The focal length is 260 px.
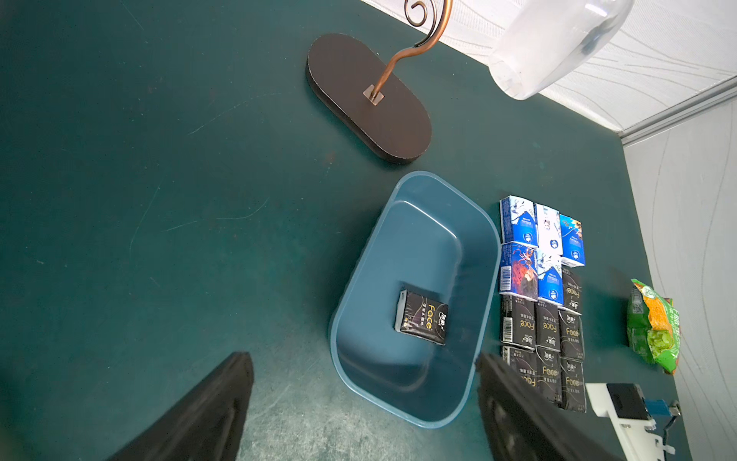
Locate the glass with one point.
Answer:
[550,43]

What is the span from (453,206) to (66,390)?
42.8cm

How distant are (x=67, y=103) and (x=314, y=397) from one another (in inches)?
15.22

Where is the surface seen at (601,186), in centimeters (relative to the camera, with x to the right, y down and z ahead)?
(50.5, -7.6, 55.1)

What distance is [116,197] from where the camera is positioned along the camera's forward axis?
26.1 cm

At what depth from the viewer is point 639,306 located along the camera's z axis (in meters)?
0.44

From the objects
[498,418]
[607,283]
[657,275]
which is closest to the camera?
[498,418]

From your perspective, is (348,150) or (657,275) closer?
(348,150)

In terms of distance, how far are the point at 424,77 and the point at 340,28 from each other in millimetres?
156

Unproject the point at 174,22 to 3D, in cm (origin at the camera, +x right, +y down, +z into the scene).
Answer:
(-24.1, -23.8, 32.3)

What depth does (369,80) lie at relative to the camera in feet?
1.26

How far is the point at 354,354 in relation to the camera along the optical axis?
30.1cm

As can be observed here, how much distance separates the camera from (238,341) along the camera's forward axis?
266 mm

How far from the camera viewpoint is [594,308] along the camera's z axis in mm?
454

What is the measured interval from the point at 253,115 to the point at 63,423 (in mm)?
325

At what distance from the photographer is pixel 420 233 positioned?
0.37 m

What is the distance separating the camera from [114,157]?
0.27 meters

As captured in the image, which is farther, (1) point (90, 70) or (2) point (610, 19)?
(1) point (90, 70)
